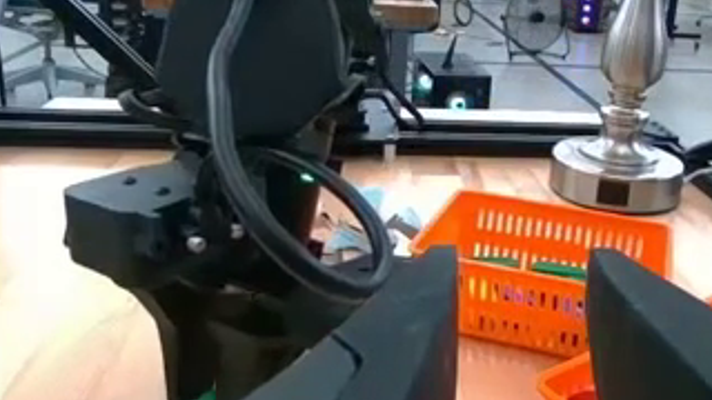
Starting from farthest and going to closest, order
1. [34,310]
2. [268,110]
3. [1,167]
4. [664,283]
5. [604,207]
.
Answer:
[1,167], [604,207], [34,310], [268,110], [664,283]

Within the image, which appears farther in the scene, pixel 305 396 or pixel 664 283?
pixel 664 283

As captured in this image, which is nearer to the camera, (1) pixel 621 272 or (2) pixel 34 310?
(1) pixel 621 272

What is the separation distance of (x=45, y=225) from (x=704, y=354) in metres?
0.581

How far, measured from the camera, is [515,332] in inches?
16.86

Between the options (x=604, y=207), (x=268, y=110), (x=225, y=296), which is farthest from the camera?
(x=604, y=207)

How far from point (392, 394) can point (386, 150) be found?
687 millimetres

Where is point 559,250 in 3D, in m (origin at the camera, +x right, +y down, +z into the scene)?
(0.143, 0.035, 0.494)

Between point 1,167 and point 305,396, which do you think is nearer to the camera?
point 305,396

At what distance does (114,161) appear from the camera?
2.362 ft

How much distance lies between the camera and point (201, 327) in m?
0.291

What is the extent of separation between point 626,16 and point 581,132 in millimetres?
196

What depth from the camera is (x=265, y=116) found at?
0.252 metres

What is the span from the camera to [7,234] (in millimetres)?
569

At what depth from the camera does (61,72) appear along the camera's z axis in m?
3.335

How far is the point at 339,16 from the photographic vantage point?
0.858 ft

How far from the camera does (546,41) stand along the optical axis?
13.793ft

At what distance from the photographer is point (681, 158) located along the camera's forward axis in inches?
27.28

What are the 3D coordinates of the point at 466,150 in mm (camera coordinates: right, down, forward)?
(119, -54, 762)

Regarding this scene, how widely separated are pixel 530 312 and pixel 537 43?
4016 millimetres

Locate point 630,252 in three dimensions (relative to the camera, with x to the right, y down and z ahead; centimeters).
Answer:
(19.2, 3.7, 48.7)

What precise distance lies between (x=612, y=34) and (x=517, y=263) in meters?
0.256

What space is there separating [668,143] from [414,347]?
0.723 meters
